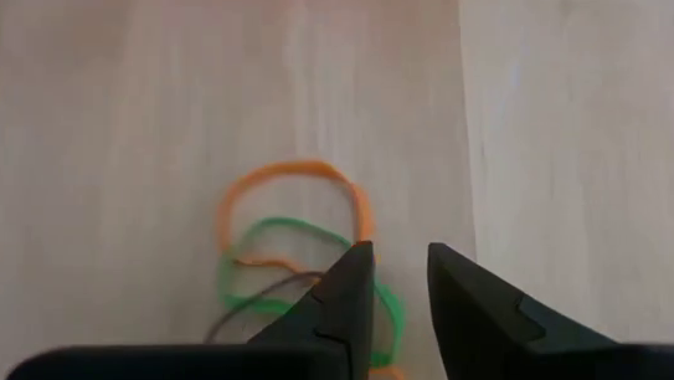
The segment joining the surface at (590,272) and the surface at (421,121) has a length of 0.090 m.
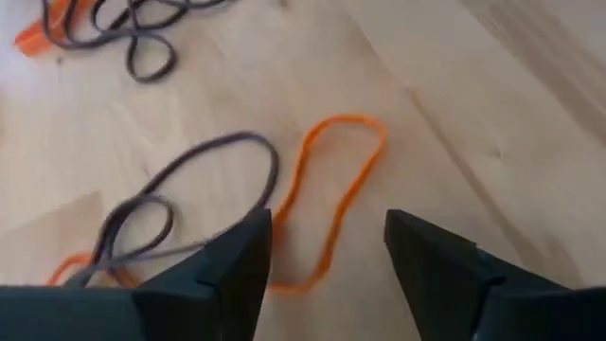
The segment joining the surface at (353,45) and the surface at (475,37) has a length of 0.052 m.
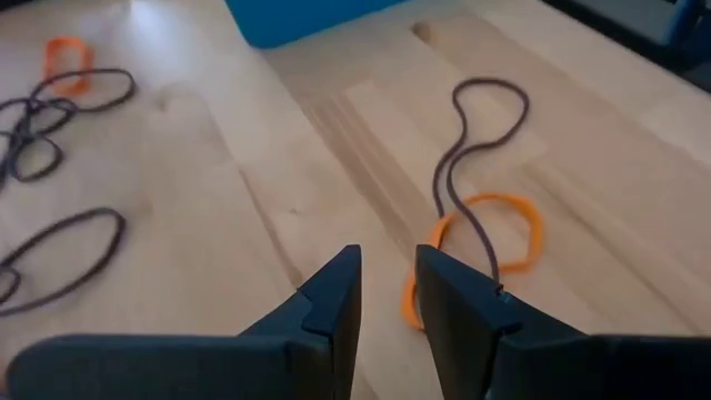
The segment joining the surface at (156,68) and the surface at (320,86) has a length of 0.124 m.
